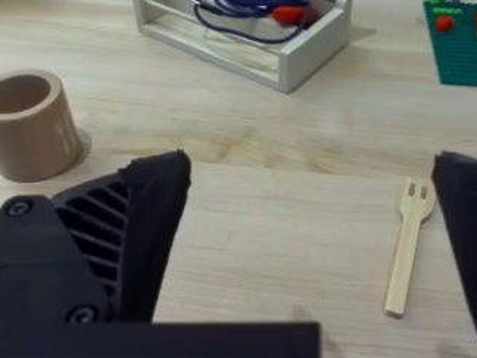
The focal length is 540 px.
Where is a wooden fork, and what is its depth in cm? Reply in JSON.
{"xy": [405, 242], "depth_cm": 35.1}
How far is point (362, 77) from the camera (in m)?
0.500
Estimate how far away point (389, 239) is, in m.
0.358
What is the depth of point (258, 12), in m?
0.495
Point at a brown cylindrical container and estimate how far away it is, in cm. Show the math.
Location: (25, 125)
Edges: (6, 75), (52, 177)
Span in the image = √((52 − 6)² + (177 − 75)²) = 112 px
Real span ≈ 8.0 cm
Distance = focal length × real span ÷ span in the image = 540 × 8.0 ÷ 112 = 38.6 cm
